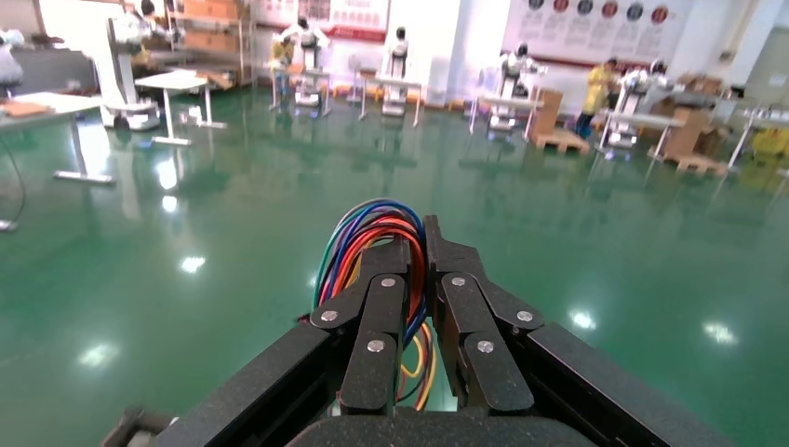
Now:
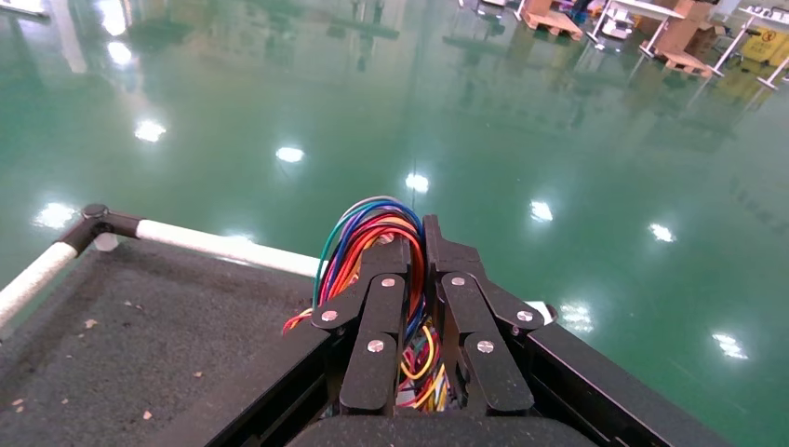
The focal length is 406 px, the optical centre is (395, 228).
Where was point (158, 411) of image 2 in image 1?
out of view
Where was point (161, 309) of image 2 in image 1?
out of view
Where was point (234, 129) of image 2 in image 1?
[267, 265]
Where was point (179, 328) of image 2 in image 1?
out of view
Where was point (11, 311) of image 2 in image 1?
out of view
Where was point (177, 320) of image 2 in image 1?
out of view
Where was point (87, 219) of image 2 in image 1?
[124, 410]
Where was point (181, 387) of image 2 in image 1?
out of view
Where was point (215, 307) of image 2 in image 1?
out of view
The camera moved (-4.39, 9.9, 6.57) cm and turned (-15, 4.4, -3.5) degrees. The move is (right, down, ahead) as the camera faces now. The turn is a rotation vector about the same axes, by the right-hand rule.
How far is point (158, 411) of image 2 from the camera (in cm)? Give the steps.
Same point in image 1: out of view, so can't triangulate
Depth by eye ~ 47.0 cm
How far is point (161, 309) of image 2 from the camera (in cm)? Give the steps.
Same point in image 1: out of view, so can't triangulate
Depth by eye ~ 55.2 cm
